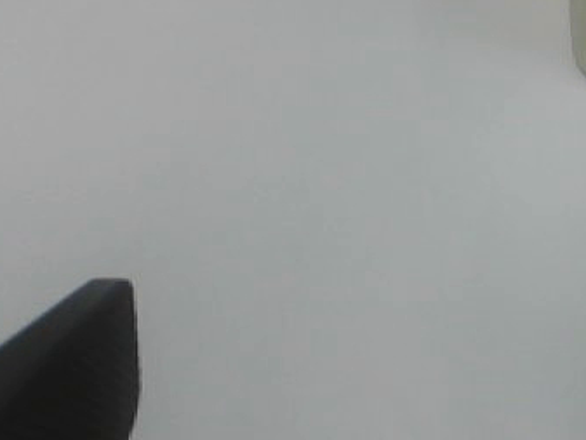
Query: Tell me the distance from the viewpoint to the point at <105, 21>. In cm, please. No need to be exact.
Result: 51
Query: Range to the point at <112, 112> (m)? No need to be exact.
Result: 0.47
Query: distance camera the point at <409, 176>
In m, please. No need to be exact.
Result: 0.44
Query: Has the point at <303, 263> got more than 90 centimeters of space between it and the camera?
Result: no
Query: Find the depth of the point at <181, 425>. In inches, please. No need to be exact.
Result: 15
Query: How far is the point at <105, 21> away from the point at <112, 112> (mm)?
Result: 69
